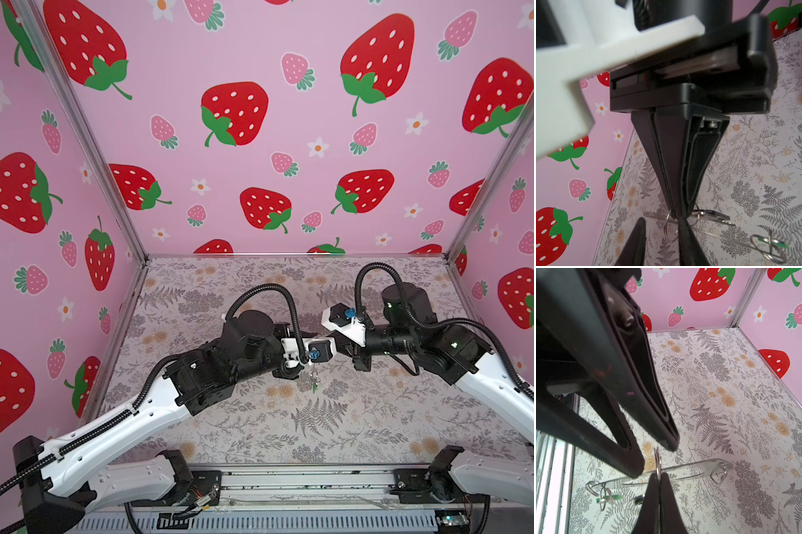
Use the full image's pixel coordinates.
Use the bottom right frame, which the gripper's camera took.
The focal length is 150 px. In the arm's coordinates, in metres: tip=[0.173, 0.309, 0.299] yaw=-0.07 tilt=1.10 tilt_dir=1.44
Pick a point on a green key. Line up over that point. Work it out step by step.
Green key: pixel (614, 497)
Where the gripper would land: (643, 504)
Offset right in the image ≈ -0.065 m
Offset up in the image ≈ 0.013 m
Image right, in the arm's axes = (cos(yaw), sin(yaw)) = (cos(-0.07), sin(-0.07)) = (0.998, -0.070)
Image up, in the arm's axes = (-sin(yaw), cos(yaw)) = (0.070, 0.998)
Move = offset right × image right + offset up × image up = -0.065 × (0.998, -0.070) + 0.013 × (0.070, 0.998) = (-0.064, 0.018) m
Target = tip + move = (0.173, 0.309) + (-0.064, 0.018) = (0.109, 0.327) m
Distance to move = √((-0.064)² + 0.018²) = 0.066 m
Lined up before moving (within 0.02 m)? 0.066 ≥ 0.02, so no
